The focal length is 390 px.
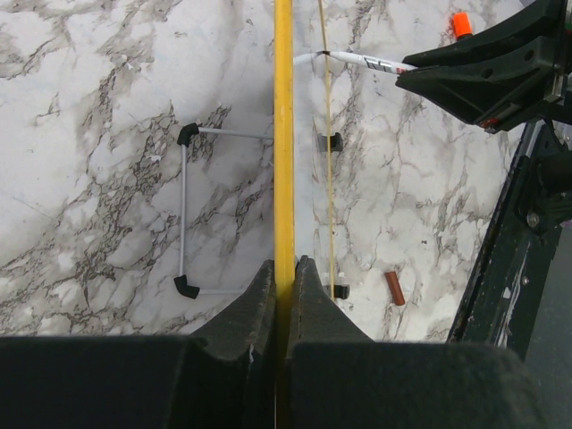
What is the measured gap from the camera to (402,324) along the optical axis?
44.5cm

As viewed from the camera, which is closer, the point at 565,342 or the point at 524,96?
the point at 524,96

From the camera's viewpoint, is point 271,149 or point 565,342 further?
point 565,342

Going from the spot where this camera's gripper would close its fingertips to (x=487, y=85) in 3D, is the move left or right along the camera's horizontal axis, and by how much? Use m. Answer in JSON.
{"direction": "right", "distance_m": 0.157}

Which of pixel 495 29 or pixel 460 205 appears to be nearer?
pixel 495 29

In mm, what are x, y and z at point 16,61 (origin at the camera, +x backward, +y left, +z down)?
(-319, 214, -122)

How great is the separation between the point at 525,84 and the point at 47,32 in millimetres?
379

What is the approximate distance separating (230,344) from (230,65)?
1.223 feet

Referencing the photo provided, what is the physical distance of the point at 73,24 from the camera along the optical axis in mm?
340

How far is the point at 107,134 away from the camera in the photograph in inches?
13.35

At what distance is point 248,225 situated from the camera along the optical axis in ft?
1.25

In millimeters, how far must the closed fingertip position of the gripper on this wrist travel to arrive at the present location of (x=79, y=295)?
235

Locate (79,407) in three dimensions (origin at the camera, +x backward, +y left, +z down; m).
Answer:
(-0.031, 0.016, 0.016)

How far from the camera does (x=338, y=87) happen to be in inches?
18.00

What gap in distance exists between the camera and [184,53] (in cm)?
38.0

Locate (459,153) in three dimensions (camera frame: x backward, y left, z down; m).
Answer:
(-0.533, -0.246, -0.087)

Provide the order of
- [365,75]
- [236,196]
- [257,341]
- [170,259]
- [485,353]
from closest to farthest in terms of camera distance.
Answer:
1. [485,353]
2. [257,341]
3. [170,259]
4. [236,196]
5. [365,75]

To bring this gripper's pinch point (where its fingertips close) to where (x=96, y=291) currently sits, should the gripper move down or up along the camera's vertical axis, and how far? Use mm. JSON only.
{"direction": "down", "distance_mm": 42}

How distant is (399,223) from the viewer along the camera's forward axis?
46.6 centimetres

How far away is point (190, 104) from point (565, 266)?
62.4cm

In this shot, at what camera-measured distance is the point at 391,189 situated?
0.47 metres

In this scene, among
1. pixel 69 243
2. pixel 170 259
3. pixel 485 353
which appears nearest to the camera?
pixel 485 353

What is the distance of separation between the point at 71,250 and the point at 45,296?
0.04m

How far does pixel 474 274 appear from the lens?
0.51m

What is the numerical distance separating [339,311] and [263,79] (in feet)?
1.19

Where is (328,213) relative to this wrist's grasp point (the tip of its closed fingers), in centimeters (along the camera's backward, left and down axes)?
(-27.3, -4.6, -2.2)

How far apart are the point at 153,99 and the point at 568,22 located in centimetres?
33.2
